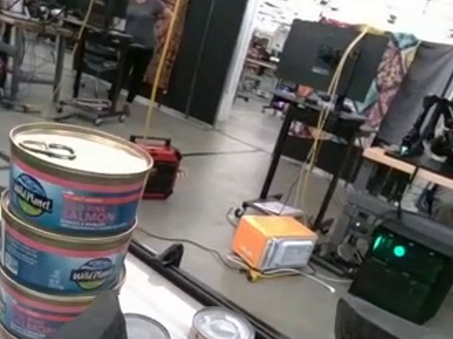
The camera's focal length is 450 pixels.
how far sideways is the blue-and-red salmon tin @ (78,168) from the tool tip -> The horizontal offset in the image from the tool tip to the blue-and-red salmon tin @ (78,168) is 8 cm left.
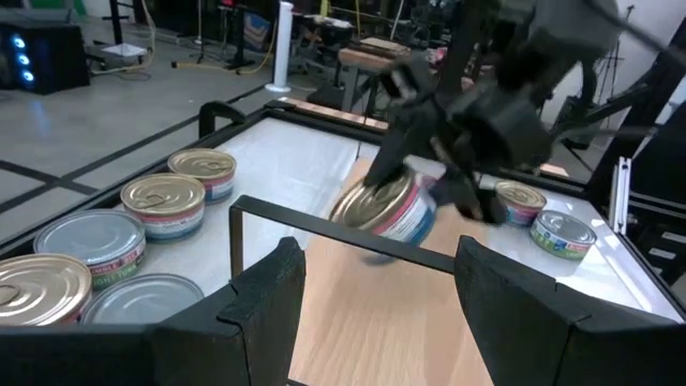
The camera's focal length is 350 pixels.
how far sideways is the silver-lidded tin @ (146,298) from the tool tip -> The horizontal offset in the image from the tool tip to the silver-lidded tin @ (146,298) is 18 cm left.
